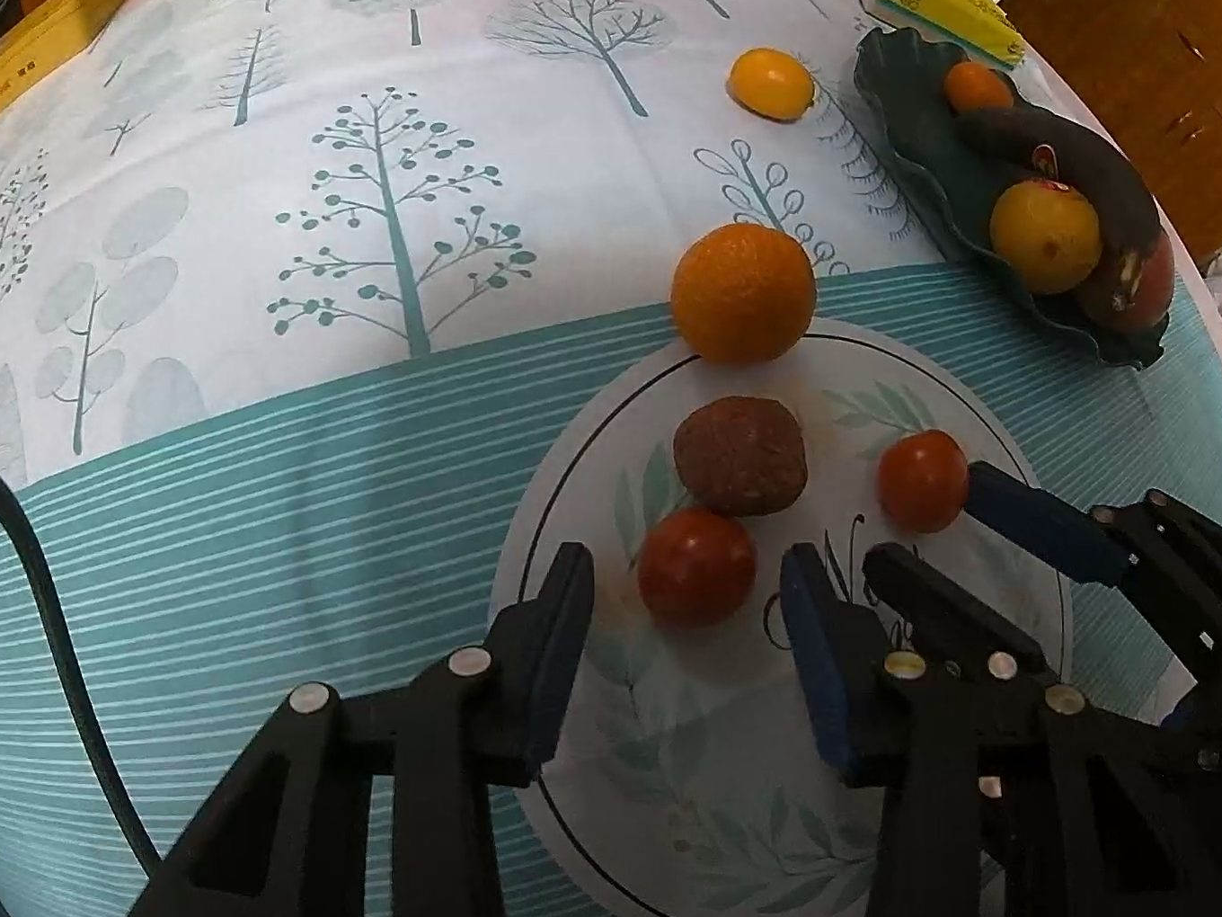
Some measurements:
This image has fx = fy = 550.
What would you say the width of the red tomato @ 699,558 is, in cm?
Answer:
2.6 centimeters
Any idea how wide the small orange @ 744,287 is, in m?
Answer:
0.038 meters
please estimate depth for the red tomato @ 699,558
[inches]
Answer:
4.5 inches
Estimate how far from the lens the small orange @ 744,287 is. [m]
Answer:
0.131 meters
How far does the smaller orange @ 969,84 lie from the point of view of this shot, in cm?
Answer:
24.6 centimeters
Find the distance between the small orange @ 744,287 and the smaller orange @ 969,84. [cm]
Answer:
25.2 centimeters
